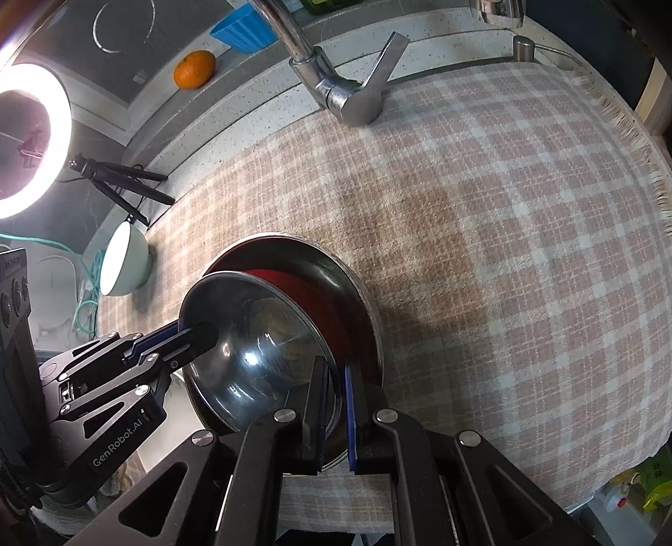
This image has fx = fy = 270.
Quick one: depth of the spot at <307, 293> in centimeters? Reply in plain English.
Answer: Around 12.1 centimetres.
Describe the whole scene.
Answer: Black robot grippers reach over a surface covered by a checked beige and pale grey cloth, where shiny metal bowls are nested together. A metal faucet stands at the back edge, with an orange fruit and a blue container nearby. A glowing ring light on a small black tripod is on the left.
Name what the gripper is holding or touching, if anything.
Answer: The rim of a shiny metal bowl
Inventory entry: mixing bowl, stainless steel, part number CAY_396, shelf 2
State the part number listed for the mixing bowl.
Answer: The part number listed for the mixing bowl is CAY_396.
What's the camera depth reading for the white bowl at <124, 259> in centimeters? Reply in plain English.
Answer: Around 25.9 centimetres.
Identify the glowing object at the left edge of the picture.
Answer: A ring light
